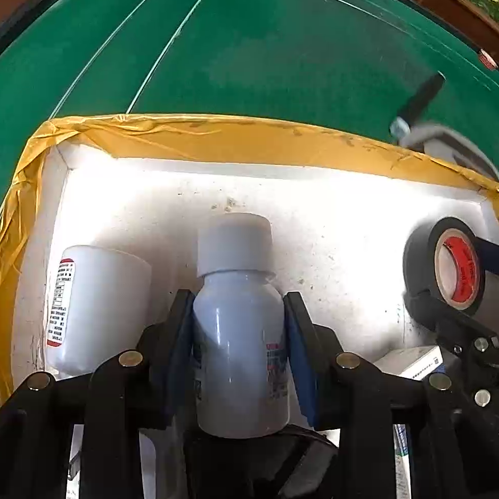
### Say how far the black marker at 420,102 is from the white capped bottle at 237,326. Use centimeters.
~23.6 centimeters

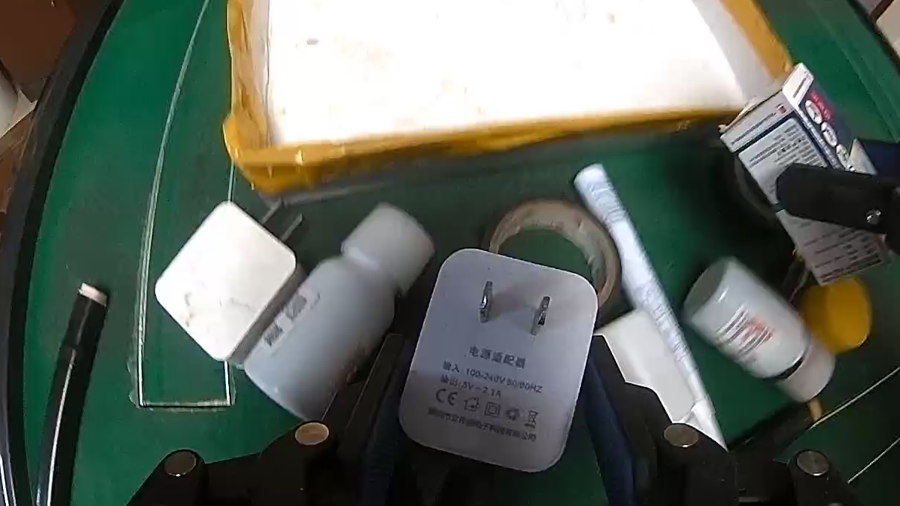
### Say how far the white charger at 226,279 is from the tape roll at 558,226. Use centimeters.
~13.1 centimeters

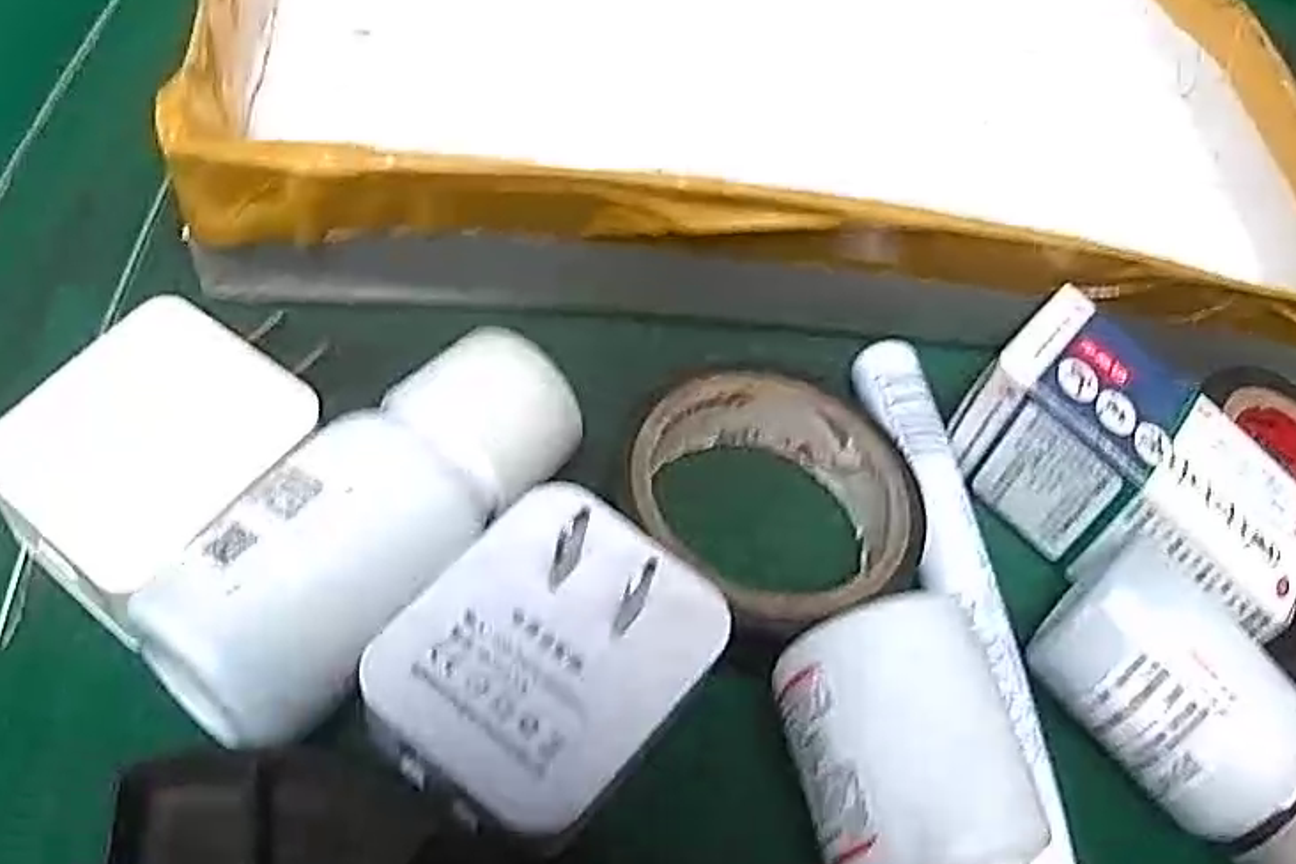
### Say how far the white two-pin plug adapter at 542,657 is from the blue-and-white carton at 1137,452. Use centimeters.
~11.7 centimeters

